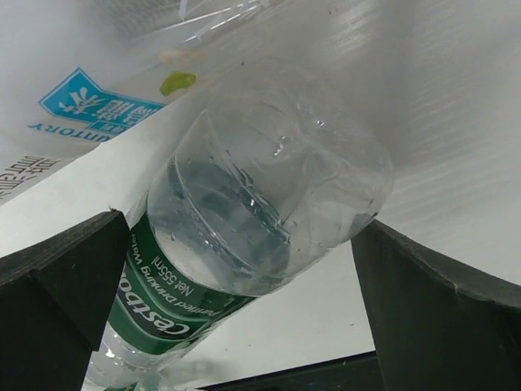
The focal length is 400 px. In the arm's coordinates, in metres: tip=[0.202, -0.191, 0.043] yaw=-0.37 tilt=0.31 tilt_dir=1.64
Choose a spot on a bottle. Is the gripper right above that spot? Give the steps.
Bottle: at (272, 185)
Going straight down, the gripper lands at: (237, 220)
Gap right in the image ≈ 0.013 m
Gap up in the image ≈ 0.028 m
Image right, in the arm's axes = (cos(yaw), sin(yaw)) = (cos(-0.37), sin(-0.37)) = (0.932, -0.362)
Image up, in the arm's axes = (-sin(yaw), cos(yaw)) = (0.362, 0.932)
Move = gap right * image right + gap up * image up = 0.013 * (0.932, -0.362) + 0.028 * (0.362, 0.932) = (0.022, 0.021) m
New position = tip + move = (0.202, -0.191) + (0.022, 0.021) = (0.224, -0.170) m
Length of the move = sqrt(0.022^2 + 0.021^2) = 0.030 m
Lined up (within 0.02 m)? 0.030 >= 0.02, so no
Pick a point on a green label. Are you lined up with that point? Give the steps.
Green label: at (166, 309)
Going straight down, the gripper lands at: (237, 220)
Gap right in the image ≈ -0.022 m
Gap up in the image ≈ -0.021 m
Image right, in the arm's axes = (cos(yaw), sin(yaw)) = (cos(-0.37), sin(-0.37)) = (0.932, -0.362)
Image up, in the arm's axes = (-sin(yaw), cos(yaw)) = (0.362, 0.932)
Move = gap right * image right + gap up * image up = -0.022 * (0.932, -0.362) + (-0.021) * (0.362, 0.932) = (-0.028, -0.012) m
New position = tip + move = (0.202, -0.191) + (-0.028, -0.012) = (0.174, -0.203) m
Length of the move = sqrt((-0.028)^2 + (-0.012)^2) = 0.030 m
Lined up (within 0.02 m)? 0.030 >= 0.02, so no
